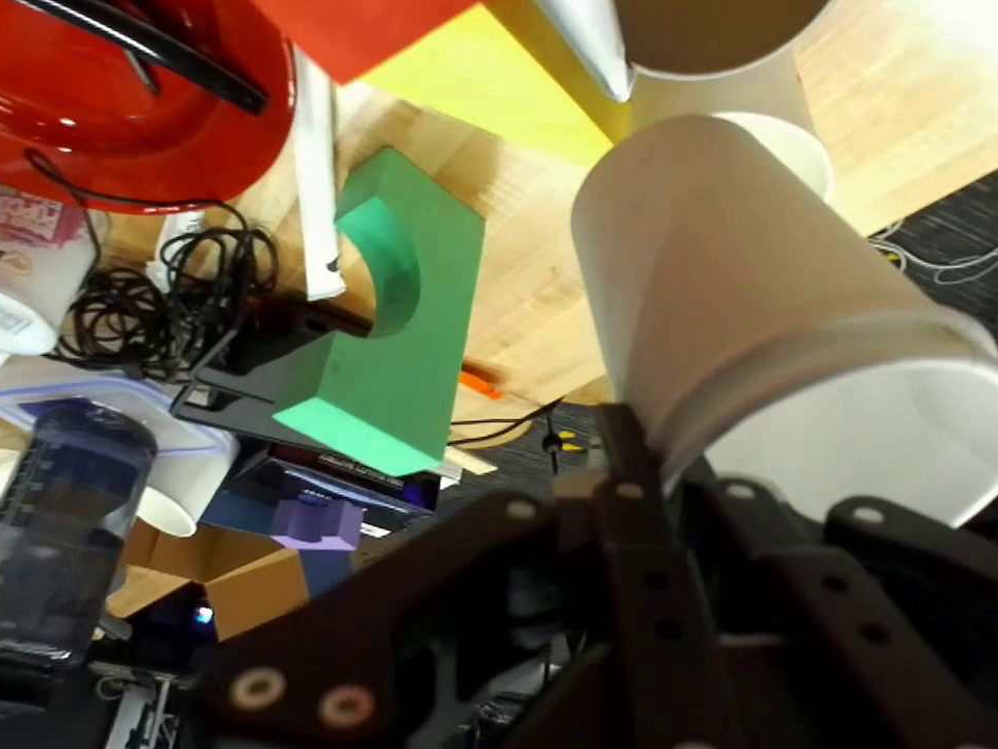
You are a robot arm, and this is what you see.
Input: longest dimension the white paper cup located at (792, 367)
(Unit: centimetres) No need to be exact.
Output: approximately 12 centimetres
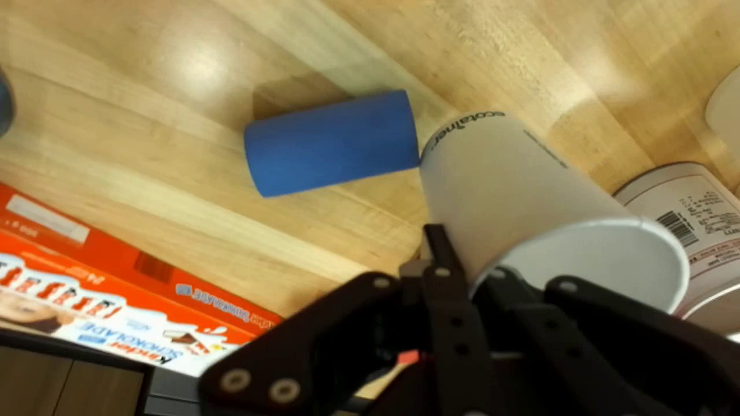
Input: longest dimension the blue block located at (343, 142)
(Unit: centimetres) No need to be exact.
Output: approximately 7 centimetres
